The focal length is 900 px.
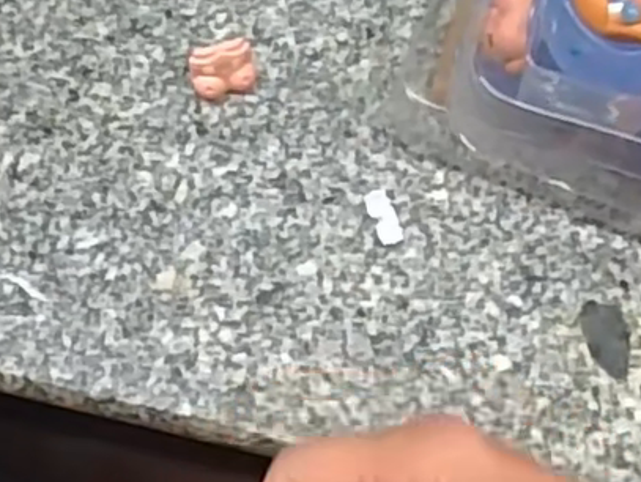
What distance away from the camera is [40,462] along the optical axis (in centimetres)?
98.2

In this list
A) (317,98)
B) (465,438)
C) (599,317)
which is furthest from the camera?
(317,98)

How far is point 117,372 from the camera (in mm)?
297

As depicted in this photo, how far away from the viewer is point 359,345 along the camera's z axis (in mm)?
301

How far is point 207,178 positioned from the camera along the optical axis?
32.4cm

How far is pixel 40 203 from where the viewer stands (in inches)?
12.59

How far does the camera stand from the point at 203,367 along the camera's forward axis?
297 mm

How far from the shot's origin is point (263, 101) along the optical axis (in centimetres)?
33.6

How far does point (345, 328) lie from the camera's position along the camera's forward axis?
0.303 m

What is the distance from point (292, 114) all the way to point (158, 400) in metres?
0.116

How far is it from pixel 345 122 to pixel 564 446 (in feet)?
0.449

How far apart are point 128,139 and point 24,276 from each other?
6.3 centimetres

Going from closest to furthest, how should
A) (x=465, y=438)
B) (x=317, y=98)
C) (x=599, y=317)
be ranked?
(x=465, y=438)
(x=599, y=317)
(x=317, y=98)

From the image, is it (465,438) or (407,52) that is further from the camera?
(407,52)

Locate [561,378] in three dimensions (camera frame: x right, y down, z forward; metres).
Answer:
(0.079, 0.045, 0.297)

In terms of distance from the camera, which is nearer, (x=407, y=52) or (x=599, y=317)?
(x=599, y=317)

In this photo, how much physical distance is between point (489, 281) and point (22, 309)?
0.160 meters

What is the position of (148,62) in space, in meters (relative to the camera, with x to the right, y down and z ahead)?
(-0.066, -0.069, 0.344)

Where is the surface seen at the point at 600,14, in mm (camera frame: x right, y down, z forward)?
(74, -60, 240)

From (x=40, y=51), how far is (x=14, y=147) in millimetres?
43

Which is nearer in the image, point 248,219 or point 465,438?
point 465,438

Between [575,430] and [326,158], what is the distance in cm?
12.6

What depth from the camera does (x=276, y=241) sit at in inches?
12.42
